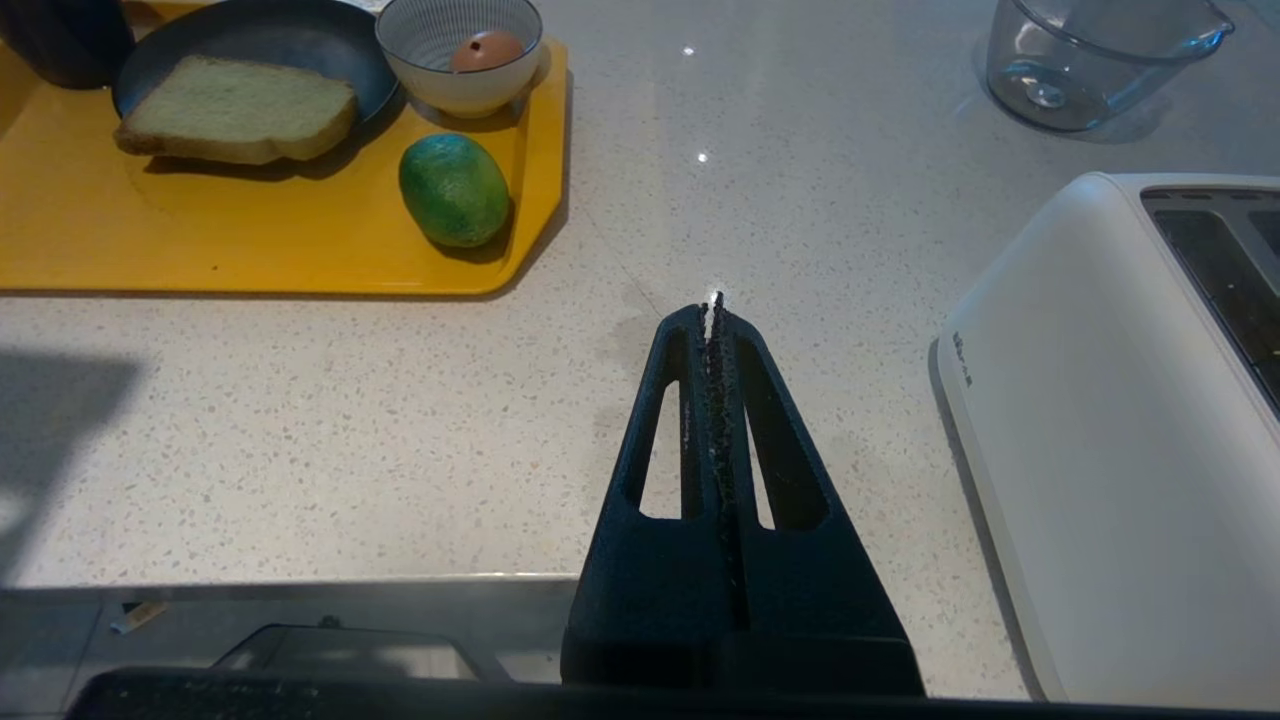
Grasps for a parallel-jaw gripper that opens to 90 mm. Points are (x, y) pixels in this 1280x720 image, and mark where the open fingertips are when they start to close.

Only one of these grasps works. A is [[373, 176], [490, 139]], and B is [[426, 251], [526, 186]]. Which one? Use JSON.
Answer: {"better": "B", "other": "slips"}

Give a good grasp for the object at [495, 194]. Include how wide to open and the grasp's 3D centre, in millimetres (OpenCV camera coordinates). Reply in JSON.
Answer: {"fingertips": [[388, 213], [523, 190]], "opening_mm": 83, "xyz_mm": [-116, -101, 397]}

